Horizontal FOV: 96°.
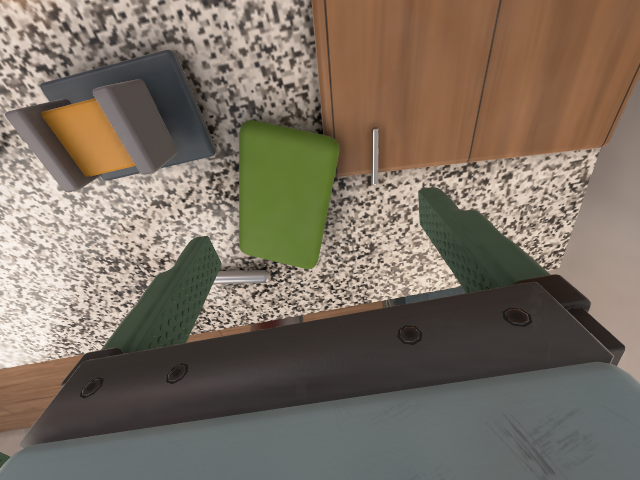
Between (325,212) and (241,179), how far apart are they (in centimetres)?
9.4

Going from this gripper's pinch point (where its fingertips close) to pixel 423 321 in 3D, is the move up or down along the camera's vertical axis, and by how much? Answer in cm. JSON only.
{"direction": "down", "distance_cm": 2.3}

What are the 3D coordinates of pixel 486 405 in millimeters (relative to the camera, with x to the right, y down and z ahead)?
(25, 25, 43)

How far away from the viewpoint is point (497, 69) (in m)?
0.26

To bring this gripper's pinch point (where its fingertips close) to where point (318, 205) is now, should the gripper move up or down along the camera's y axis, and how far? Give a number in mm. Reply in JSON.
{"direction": "up", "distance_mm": 30}

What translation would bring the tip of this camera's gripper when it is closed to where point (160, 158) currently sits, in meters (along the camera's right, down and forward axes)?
(-0.122, -0.058, 0.072)

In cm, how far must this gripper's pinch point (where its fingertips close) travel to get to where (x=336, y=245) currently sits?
22.8

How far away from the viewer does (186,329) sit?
0.386ft

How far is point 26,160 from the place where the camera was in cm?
30.0

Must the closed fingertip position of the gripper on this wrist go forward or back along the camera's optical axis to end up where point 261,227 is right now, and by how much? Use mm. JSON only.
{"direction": "forward", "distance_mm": 171}

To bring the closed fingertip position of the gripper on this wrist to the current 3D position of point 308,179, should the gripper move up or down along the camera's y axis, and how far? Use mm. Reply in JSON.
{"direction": "up", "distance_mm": 54}

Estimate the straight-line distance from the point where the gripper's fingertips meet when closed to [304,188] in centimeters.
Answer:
14.4

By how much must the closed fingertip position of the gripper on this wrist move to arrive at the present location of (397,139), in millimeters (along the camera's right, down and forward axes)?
(81, -95, 134)

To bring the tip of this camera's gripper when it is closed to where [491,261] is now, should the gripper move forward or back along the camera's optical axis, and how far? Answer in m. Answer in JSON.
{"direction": "back", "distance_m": 0.064}

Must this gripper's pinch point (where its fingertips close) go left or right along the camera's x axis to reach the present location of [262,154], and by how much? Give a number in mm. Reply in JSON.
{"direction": "left", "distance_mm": 52}

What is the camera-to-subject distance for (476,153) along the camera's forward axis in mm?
298

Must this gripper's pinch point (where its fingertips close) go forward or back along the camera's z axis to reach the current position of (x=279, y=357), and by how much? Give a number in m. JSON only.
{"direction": "back", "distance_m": 0.093}

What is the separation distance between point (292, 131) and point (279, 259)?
0.15m

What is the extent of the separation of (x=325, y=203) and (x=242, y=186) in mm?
90

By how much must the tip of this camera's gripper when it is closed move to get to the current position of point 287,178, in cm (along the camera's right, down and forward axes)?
(-2.9, -5.6, 13.4)
